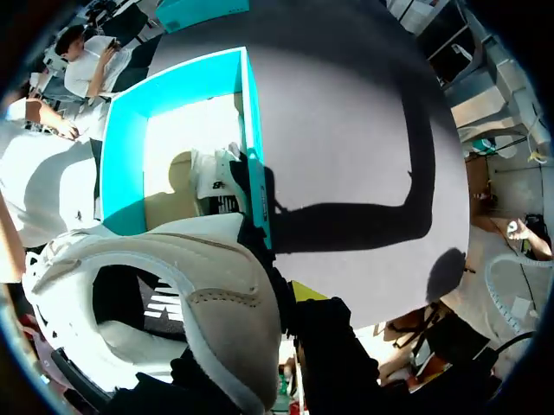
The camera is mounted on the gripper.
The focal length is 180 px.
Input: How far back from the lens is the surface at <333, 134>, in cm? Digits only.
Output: 34.3
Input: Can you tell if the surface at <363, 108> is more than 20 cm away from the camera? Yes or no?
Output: Yes.
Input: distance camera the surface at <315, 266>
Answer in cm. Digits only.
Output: 35.8
